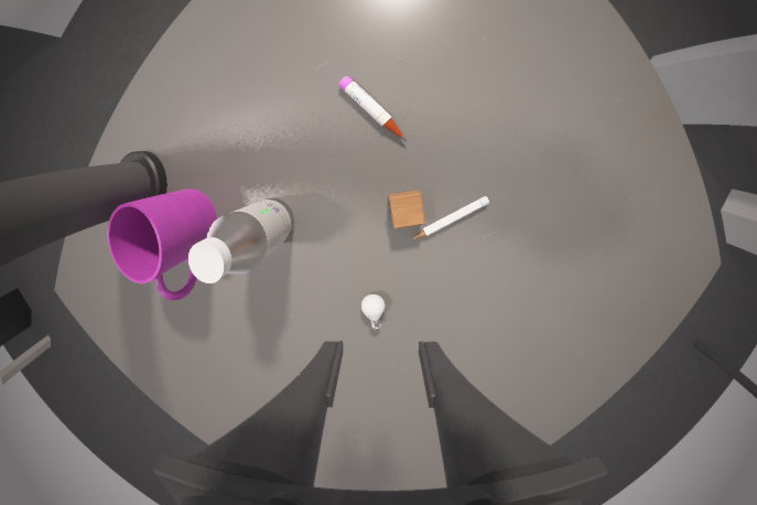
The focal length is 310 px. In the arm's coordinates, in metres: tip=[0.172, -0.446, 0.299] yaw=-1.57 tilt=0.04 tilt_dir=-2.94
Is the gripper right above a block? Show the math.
Block: at (407, 208)
Spot straight below the gripper: (379, 223)
Offset right in the picture: about 0.026 m
Offset up in the picture: about 0.022 m
Picture right, in the arm's axes = (cos(yaw), sin(yaw)) = (cos(-1.57), sin(-1.57)) = (0.001, -1.000)
Picture up, in the arm's axes = (-sin(yaw), cos(yaw)) = (1.000, 0.001)
Move = offset right * picture right + offset up * picture up = 0.026 * (0.001, -1.000) + 0.022 * (1.000, 0.001) = (0.022, -0.026) m
Goal = tip + move = (0.172, -0.446) + (0.022, -0.026) = (0.194, -0.472) m
Length of the move = sqrt(0.022^2 + (-0.026)^2) = 0.034 m
Lined up (within 0.02 m)? 0.034 >= 0.02, so no
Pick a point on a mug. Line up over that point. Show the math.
Mug: at (172, 228)
Spot straight below the gripper: (379, 223)
Offset right in the picture: about -0.196 m
Offset up in the picture: about 0.017 m
Picture right, in the arm's axes = (cos(yaw), sin(yaw)) = (cos(-1.57), sin(-1.57)) = (0.001, -1.000)
Picture up, in the arm's axes = (-sin(yaw), cos(yaw)) = (1.000, 0.001)
Move = offset right * picture right + offset up * picture up = -0.196 * (0.001, -1.000) + 0.017 * (1.000, 0.001) = (0.017, 0.196) m
Goal = tip + move = (0.172, -0.446) + (0.017, 0.196) = (0.189, -0.250) m
Length of the move = sqrt(0.017^2 + 0.196^2) = 0.197 m
Lined up before moving (within 0.02 m)? 0.197 >= 0.02, so no
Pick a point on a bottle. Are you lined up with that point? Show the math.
Bottle: at (241, 239)
Spot straight below the gripper: (379, 223)
Offset right in the picture: about -0.104 m
Offset up in the picture: about 0.013 m (as if seen from straight overhead; perspective puts the point's pixel below the landing spot)
Picture right, in the arm's axes = (cos(yaw), sin(yaw)) = (cos(-1.57), sin(-1.57)) = (0.001, -1.000)
Picture up, in the arm's axes = (-sin(yaw), cos(yaw)) = (1.000, 0.001)
Move = offset right * picture right + offset up * picture up = -0.104 * (0.001, -1.000) + 0.013 * (1.000, 0.001) = (0.013, 0.104) m
Goal = tip + move = (0.172, -0.446) + (0.013, 0.104) = (0.185, -0.342) m
Length of the move = sqrt(0.013^2 + 0.104^2) = 0.105 m
Lined up (within 0.02 m)? 0.105 >= 0.02, so no
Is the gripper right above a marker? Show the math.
Marker: at (369, 106)
Spot straight below the gripper: (379, 223)
Offset right in the picture: about -0.011 m
Offset up in the picture: about 0.125 m
Picture right, in the arm's axes = (cos(yaw), sin(yaw)) = (cos(-1.57), sin(-1.57)) = (0.001, -1.000)
Picture up, in the arm's axes = (-sin(yaw), cos(yaw)) = (1.000, 0.001)
Move = offset right * picture right + offset up * picture up = -0.011 * (0.001, -1.000) + 0.125 * (1.000, 0.001) = (0.125, 0.011) m
Goal = tip + move = (0.172, -0.446) + (0.125, 0.011) = (0.297, -0.435) m
Length of the move = sqrt(0.125^2 + 0.011^2) = 0.125 m
Lined up (within 0.02 m)? 0.125 >= 0.02, so no
